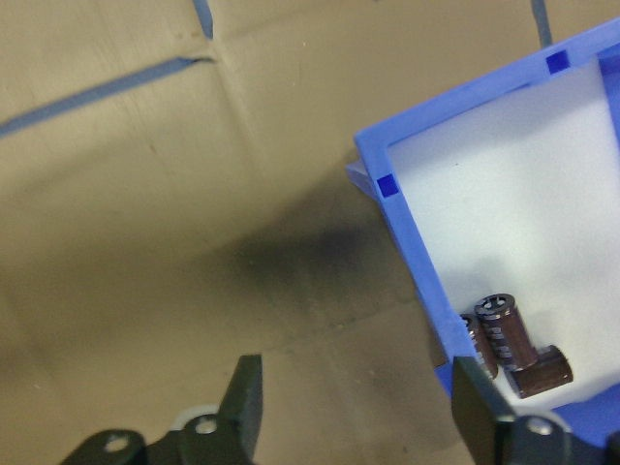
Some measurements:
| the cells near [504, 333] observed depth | 13 in |
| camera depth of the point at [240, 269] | 14 in |
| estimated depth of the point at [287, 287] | 15 in |
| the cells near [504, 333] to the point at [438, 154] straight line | 6 in |
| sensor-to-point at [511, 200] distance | 14 in |
